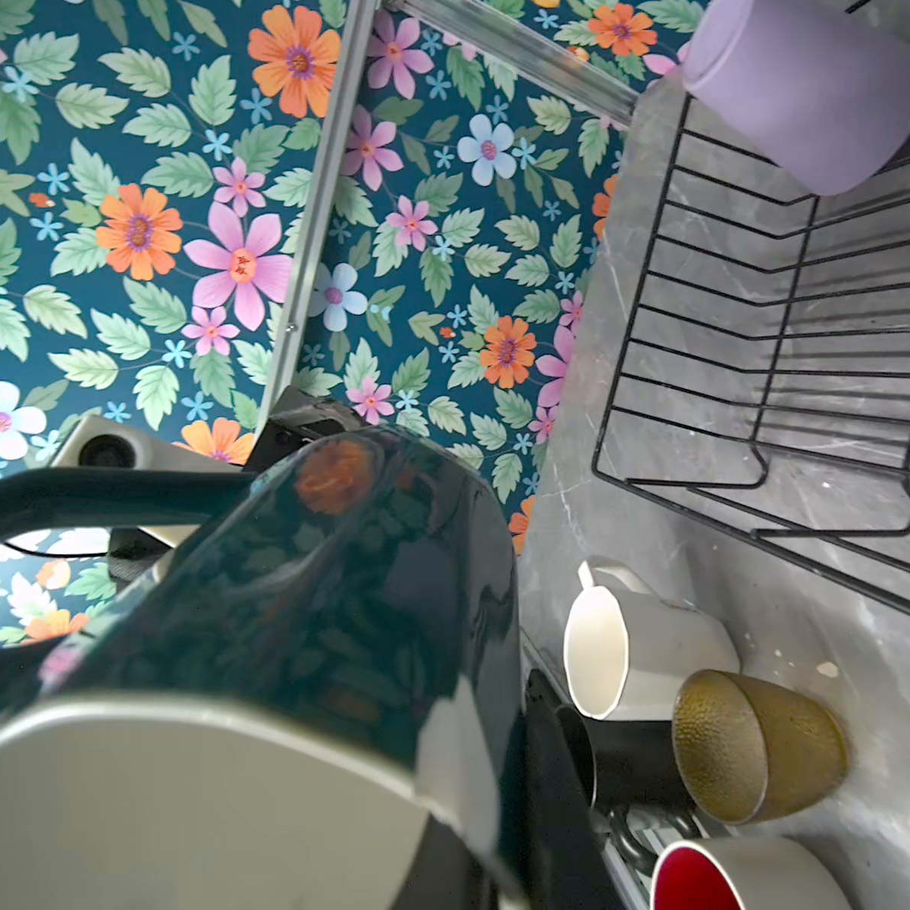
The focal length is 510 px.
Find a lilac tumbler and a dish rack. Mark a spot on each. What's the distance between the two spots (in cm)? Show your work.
Lilac tumbler: pixel (815, 83), depth ≈ 29.8 cm
Dish rack: pixel (906, 355), depth ≈ 31.5 cm
Offset in the image plane ≈ 16.1 cm
Depth offset = 31.5 - 29.8 = 1.7 cm
Straight-line distance = sqrt(offset in the image plane^2 + depth offset^2) = sqrt(16.1^2 + 1.7^2) = 16.2 cm
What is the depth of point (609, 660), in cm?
39.0
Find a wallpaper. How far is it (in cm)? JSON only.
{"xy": [32, 175], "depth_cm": 59.5}
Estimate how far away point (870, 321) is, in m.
0.340
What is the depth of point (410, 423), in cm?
78.1
